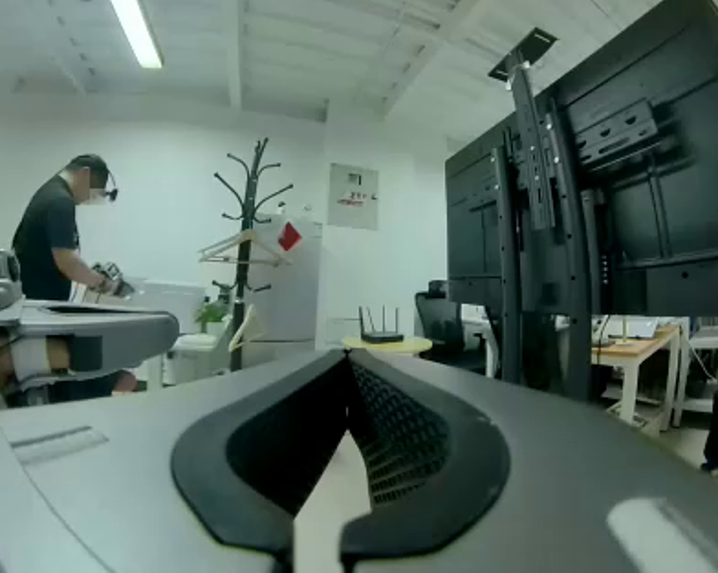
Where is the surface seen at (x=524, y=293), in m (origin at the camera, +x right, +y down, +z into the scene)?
(0.477, 0.038, 0.748)

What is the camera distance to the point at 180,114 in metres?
1.970

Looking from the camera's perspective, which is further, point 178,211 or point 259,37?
point 178,211

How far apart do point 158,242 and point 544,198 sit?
2575 mm

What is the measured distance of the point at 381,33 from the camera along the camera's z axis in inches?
58.83

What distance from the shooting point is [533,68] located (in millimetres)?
1682

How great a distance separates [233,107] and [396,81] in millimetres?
1605

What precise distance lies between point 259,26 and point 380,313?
254.2 cm

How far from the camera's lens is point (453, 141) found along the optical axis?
9.727 ft

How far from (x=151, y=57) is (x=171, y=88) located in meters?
0.938

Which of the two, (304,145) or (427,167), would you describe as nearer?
(304,145)

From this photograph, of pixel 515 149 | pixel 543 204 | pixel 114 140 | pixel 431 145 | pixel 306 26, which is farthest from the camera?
pixel 431 145

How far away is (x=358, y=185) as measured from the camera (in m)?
2.361

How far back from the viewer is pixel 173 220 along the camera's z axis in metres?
2.022

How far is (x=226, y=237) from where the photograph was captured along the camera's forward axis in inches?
85.58

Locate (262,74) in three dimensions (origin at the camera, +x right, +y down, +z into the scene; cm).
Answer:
(-87.9, -187.6, 191.5)

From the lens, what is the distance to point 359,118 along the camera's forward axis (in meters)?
2.364

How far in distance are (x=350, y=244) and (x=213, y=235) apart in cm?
118.7

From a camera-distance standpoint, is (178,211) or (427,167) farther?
(427,167)

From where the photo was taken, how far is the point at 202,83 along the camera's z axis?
1.939m

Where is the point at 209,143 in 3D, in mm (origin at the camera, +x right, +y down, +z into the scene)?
(-1380, -1250, 2082)

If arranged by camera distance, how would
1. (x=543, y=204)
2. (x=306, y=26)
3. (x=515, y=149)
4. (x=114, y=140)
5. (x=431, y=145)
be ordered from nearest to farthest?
(x=543, y=204), (x=515, y=149), (x=306, y=26), (x=114, y=140), (x=431, y=145)

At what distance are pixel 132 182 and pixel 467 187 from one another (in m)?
2.633
